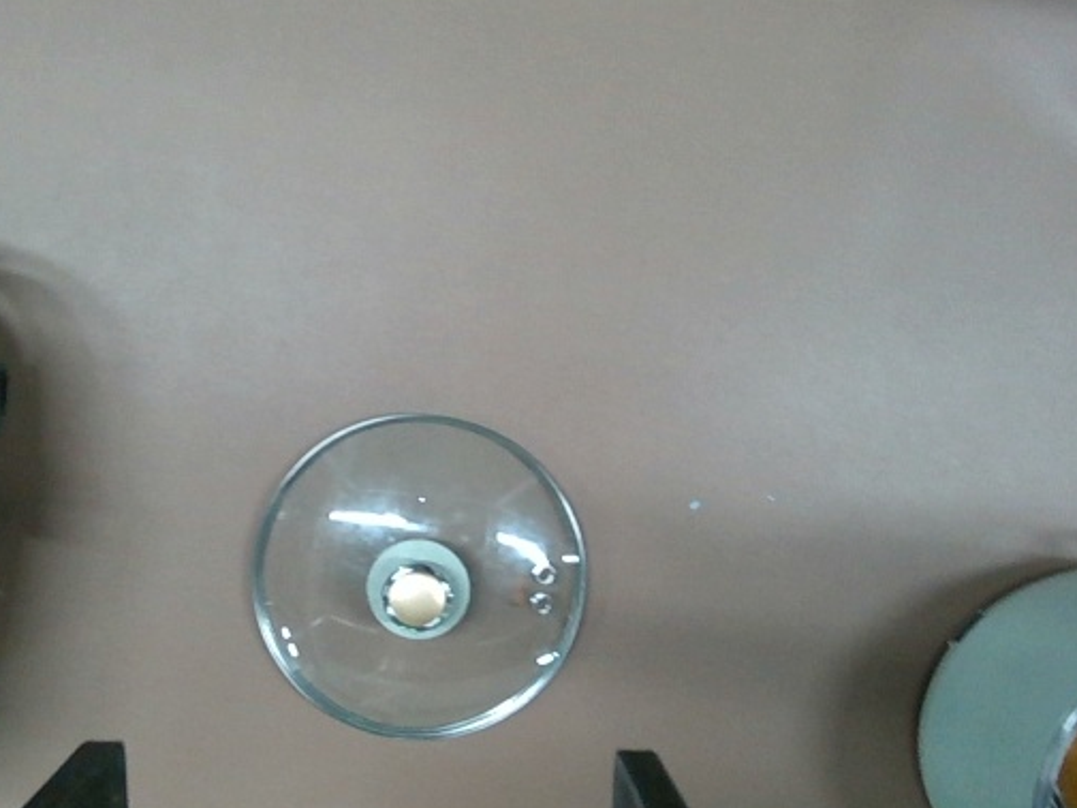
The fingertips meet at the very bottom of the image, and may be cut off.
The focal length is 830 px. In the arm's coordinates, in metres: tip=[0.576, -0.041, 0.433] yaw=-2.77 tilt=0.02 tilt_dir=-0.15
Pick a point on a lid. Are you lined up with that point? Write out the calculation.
Lid: pixel (422, 571)
Going straight down, the gripper lands at: (421, 520)
Error right in the image ≈ 0.002 m
Error up in the image ≈ -0.029 m
Image right, in the arm's axes = (cos(yaw), sin(yaw)) = (cos(-2.77), sin(-2.77)) = (-0.932, -0.363)
Image up, in the arm's axes = (-sin(yaw), cos(yaw)) = (0.363, -0.932)
Move = error right × image right + error up × image up = 0.002 × (-0.932, -0.363) + (-0.029) × (0.363, -0.932) = (-0.012, 0.026) m
Goal = tip + move = (0.576, -0.041) + (-0.012, 0.026) = (0.564, -0.015) m
Distance to move = √((-0.012)² + 0.026²) = 0.029 m
Lined up (within 0.02 m)? 0.029 ≥ 0.02, so no
